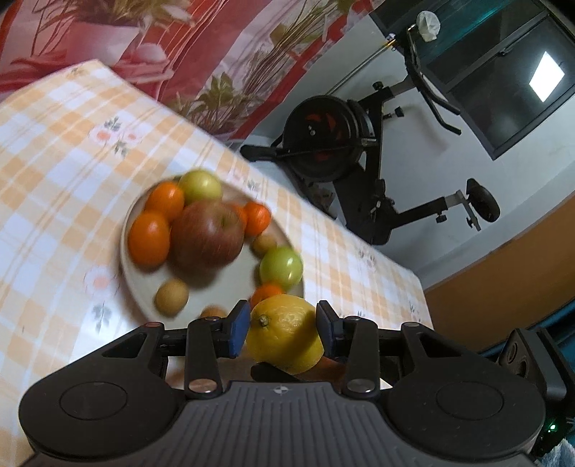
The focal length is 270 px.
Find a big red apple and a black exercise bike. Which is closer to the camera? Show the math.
Big red apple: at (207, 235), depth ≈ 20.6 cm
Black exercise bike: at (345, 151), depth ≈ 124.4 cm
Comparison: 20.6 < 124.4
Answer: big red apple
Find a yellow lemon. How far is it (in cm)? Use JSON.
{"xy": [286, 332], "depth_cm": 14.7}
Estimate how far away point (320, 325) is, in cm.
13.5
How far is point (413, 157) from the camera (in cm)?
130.4
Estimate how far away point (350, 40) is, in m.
1.084
